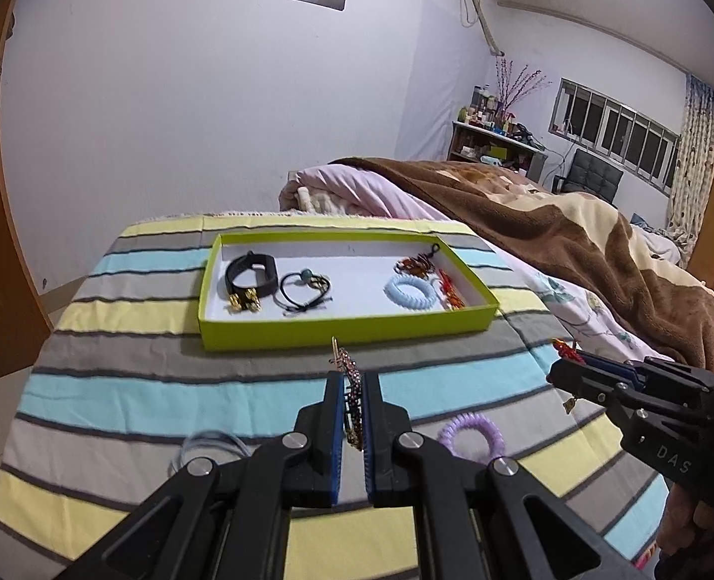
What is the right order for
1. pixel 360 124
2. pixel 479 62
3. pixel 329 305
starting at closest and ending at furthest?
pixel 329 305 → pixel 360 124 → pixel 479 62

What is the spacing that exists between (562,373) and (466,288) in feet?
0.667

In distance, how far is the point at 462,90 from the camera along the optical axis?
1.981 meters

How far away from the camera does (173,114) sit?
34.63 inches

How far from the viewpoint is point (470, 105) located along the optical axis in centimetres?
211.7

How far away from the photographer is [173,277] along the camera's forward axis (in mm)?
296

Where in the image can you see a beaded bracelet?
(350,396)

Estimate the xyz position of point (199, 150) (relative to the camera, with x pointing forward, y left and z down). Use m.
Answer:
(1.042, 0.635, -0.571)

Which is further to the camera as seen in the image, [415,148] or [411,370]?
[415,148]

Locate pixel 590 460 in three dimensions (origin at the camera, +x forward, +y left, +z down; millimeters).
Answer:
(180, -207, 147)

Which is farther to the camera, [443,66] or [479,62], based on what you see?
[479,62]

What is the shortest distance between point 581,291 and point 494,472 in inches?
24.02

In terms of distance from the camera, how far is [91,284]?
0.850ft

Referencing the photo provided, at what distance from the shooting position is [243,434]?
0.582 feet

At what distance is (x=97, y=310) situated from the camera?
23.1 centimetres

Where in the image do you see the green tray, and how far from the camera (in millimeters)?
[345,329], 246 millimeters

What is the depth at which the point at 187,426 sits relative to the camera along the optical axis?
0.559 feet

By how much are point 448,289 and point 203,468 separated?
322 mm

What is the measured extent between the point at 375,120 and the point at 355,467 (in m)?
1.795
